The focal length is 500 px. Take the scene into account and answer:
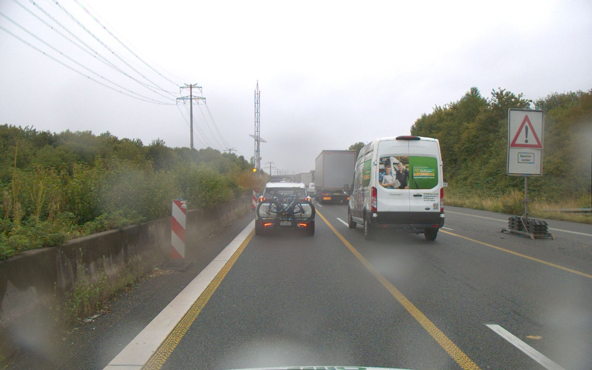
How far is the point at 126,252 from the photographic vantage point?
756 cm

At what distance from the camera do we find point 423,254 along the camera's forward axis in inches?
436

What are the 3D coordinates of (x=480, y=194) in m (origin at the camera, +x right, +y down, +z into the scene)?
(13.90, 0.91, 38.44)

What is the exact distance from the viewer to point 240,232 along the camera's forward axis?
15.8 metres

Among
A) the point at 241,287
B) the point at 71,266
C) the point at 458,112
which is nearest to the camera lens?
the point at 71,266

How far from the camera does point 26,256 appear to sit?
4792 mm

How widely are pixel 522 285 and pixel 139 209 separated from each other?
6.47 m

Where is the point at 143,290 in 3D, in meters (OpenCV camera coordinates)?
(-2.27, 1.49, 7.18)

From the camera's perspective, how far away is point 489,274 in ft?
28.3

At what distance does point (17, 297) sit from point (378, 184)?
958cm

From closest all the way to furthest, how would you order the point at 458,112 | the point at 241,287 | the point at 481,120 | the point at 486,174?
the point at 241,287 < the point at 486,174 < the point at 481,120 < the point at 458,112

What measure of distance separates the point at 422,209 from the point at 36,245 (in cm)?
962

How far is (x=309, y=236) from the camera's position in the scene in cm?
1371

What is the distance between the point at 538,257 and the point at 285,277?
589 cm

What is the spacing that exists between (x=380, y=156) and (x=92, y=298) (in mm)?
8737

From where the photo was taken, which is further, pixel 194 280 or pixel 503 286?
pixel 194 280

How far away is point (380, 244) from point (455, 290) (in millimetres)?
5731

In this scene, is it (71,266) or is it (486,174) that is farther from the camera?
(486,174)

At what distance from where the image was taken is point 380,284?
25.5 ft

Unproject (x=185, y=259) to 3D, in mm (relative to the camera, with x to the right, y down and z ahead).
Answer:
(-2107, 1341, 9057)

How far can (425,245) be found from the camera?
12.9 metres

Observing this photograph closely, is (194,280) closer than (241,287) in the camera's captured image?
No

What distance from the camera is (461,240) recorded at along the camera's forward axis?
1388cm
